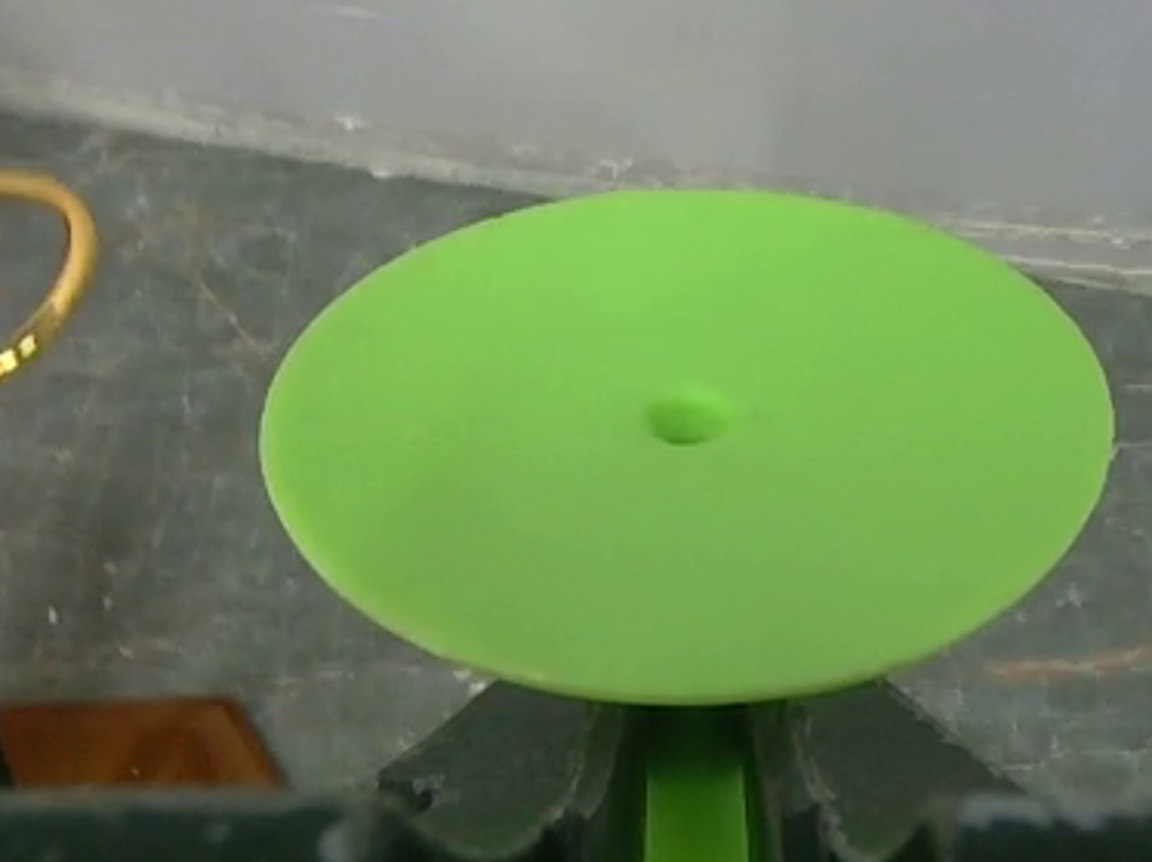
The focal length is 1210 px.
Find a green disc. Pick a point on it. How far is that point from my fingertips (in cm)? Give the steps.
Where the fingertips would meet: pixel (696, 577), depth ~ 14.9 cm
Green disc: pixel (626, 444), depth ~ 10.1 cm
Forward = object depth - fingertip depth = 10.1 - 14.9 = -4.8 cm
Right of the fingertips ~ -0.5 cm
Down from the fingertips ~ -1.7 cm
Total distance = sqrt(forward**2 + right**2 + down**2) = sqrt((-4.8)**2 + (-0.5)**2 + (-1.7)**2) = 5.1 cm
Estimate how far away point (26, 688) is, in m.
0.439
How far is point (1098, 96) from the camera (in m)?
0.414
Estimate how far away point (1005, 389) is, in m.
0.105
